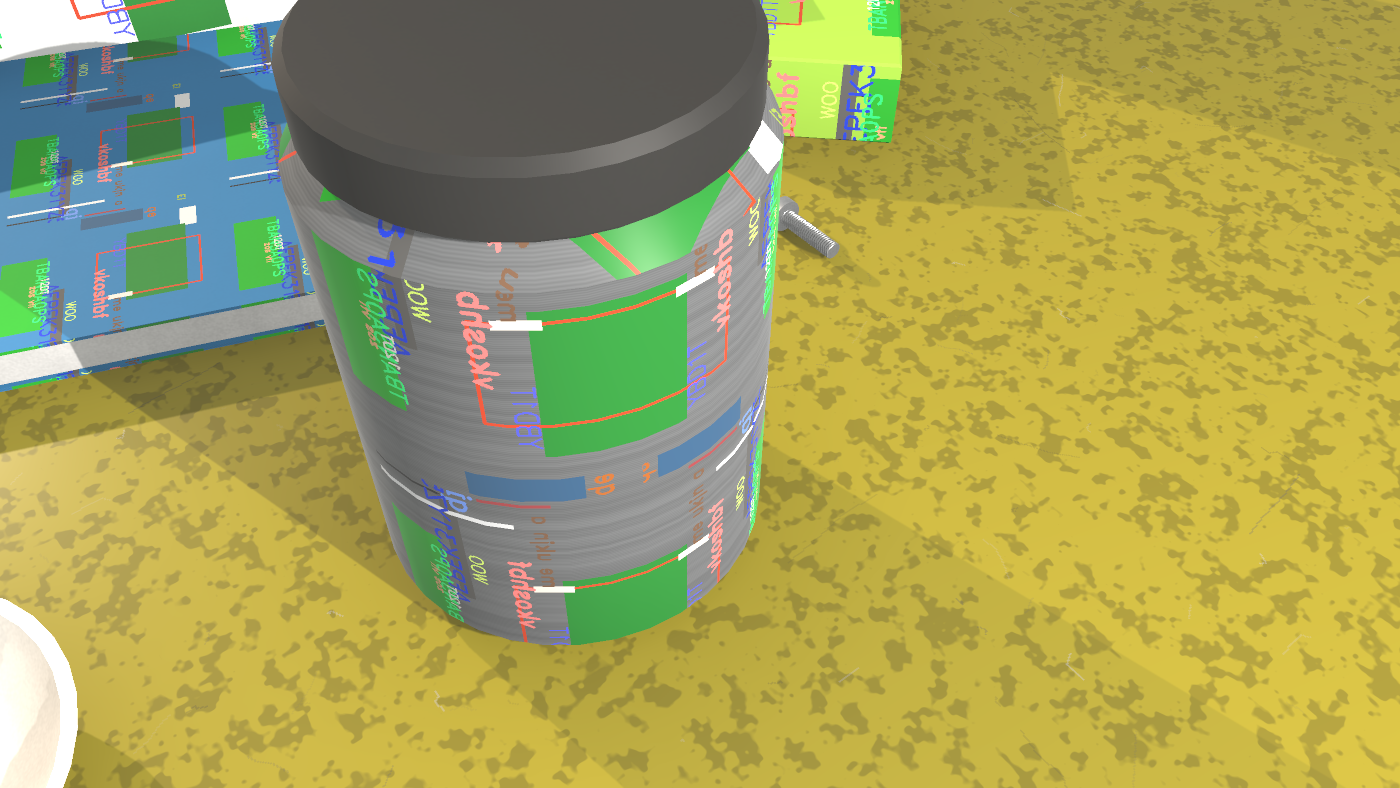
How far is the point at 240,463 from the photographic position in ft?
0.928

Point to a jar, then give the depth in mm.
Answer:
(544, 289), 172 mm

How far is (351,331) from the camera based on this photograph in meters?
0.193

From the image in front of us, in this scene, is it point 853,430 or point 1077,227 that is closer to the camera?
point 853,430

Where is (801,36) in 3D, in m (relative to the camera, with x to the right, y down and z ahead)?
(0.031, -0.109, 0.363)

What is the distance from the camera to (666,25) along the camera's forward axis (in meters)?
0.185

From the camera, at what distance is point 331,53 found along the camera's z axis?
7.04 inches

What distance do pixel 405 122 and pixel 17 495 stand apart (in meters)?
0.171

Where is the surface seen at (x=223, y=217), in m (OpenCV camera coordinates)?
(-0.131, -0.048, 0.326)

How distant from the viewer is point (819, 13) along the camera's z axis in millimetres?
373

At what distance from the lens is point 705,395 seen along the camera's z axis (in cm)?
20.5

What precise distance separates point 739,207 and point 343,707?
5.22 inches

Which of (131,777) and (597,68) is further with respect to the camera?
(131,777)

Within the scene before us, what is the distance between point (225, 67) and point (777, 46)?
0.575ft

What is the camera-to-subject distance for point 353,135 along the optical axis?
6.51 inches

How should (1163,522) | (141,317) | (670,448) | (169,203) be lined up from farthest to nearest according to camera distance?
1. (169,203)
2. (141,317)
3. (1163,522)
4. (670,448)

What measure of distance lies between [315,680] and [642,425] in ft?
0.321

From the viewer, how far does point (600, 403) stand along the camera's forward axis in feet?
0.630
